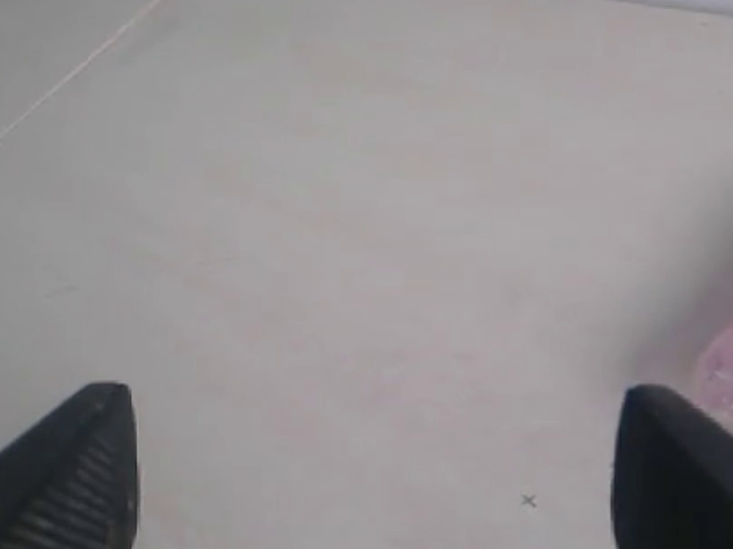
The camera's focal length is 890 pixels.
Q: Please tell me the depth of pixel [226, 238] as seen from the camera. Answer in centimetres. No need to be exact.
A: 70 centimetres.
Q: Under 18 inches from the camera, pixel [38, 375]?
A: No.
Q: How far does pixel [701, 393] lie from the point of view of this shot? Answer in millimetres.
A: 446 millimetres.
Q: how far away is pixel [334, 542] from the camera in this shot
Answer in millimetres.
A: 503 millimetres.
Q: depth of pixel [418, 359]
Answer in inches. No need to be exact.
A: 22 inches.
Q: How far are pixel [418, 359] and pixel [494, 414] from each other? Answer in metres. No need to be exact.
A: 0.07 metres.
